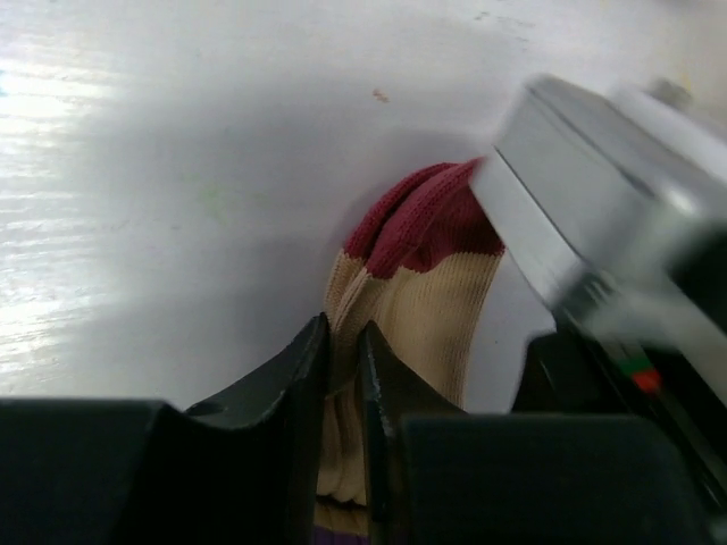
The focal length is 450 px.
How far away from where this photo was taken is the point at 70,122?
113mm

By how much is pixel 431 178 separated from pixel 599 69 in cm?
10.3

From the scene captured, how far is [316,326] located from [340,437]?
0.048 metres

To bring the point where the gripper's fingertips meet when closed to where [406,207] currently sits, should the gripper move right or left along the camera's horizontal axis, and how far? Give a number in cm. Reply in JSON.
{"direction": "right", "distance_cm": 1.9}

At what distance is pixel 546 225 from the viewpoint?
0.067 metres

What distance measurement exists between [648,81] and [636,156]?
18.3 cm

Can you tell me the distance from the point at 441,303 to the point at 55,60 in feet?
0.447

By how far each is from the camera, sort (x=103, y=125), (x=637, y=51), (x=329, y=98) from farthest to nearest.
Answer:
(x=637, y=51) > (x=329, y=98) > (x=103, y=125)

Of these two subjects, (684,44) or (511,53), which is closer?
(511,53)

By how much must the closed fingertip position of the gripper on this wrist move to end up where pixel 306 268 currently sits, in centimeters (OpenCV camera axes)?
(-1.3, -2.0, 0.1)

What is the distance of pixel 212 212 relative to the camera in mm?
133

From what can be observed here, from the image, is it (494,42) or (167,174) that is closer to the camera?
(167,174)

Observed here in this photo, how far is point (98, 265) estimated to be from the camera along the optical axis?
124mm

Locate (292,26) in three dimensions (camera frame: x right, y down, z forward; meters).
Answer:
(-0.020, -0.073, 0.129)

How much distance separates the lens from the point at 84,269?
0.123 metres

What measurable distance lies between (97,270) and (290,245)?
5.6cm

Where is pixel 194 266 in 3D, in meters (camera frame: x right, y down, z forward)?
(-0.051, -0.003, 0.135)

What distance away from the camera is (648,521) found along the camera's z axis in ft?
0.093

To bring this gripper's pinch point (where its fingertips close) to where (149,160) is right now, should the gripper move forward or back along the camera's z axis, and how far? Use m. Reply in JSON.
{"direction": "back", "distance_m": 0.026}

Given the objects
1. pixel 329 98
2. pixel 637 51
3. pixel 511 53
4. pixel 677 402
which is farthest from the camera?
pixel 637 51

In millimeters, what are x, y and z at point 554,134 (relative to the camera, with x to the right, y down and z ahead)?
(30, -22, 68)

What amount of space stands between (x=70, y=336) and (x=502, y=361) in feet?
0.551

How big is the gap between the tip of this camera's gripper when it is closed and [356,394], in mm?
23

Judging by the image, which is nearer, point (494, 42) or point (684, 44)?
point (494, 42)

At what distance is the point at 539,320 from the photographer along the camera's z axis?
0.676 feet

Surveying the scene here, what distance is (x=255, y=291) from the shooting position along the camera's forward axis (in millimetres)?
145

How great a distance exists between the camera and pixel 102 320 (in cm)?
12.8
